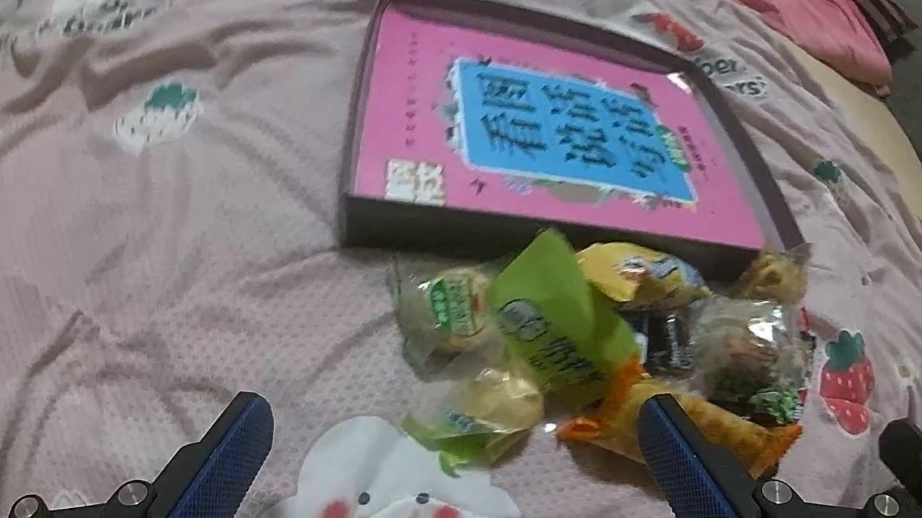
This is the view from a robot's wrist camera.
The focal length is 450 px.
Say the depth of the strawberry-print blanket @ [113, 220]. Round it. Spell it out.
Seven inches
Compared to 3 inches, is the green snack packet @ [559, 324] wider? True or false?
False
